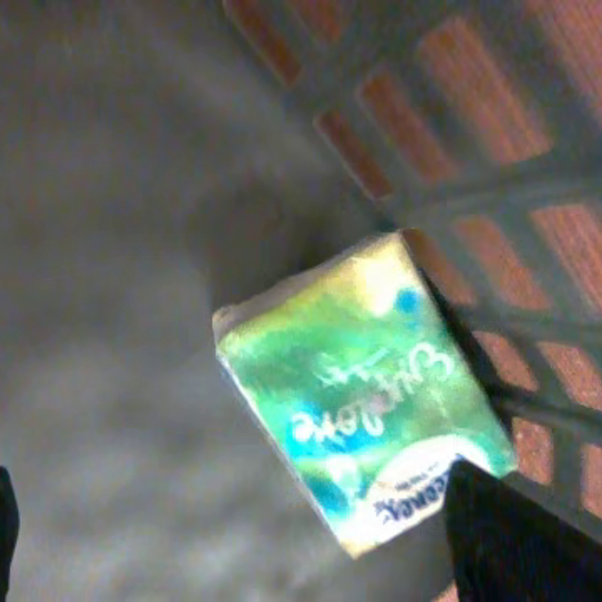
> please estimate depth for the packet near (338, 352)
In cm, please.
Around 12.9 centimeters.
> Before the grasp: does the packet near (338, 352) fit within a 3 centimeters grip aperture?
No
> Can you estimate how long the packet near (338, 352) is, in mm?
close to 72 millimeters
